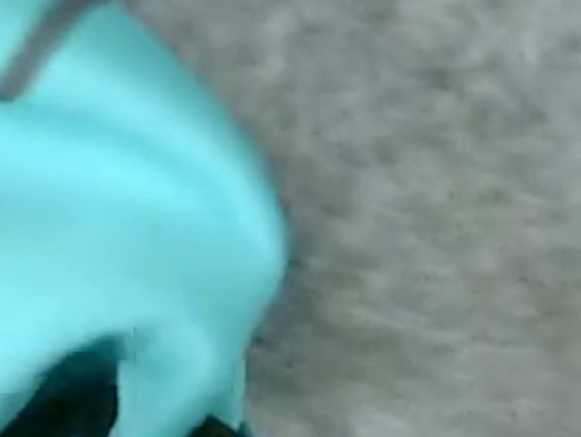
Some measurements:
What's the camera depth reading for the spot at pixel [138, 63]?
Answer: approximately 120 millimetres
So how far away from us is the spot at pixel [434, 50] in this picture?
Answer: approximately 138 millimetres
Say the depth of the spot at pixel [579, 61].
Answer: approximately 140 millimetres
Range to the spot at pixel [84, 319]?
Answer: approximately 118 millimetres
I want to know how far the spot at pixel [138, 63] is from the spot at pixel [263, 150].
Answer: approximately 28 millimetres
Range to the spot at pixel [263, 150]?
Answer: approximately 141 millimetres
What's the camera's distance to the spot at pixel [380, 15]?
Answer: approximately 135 millimetres
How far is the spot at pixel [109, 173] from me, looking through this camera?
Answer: approximately 121 millimetres
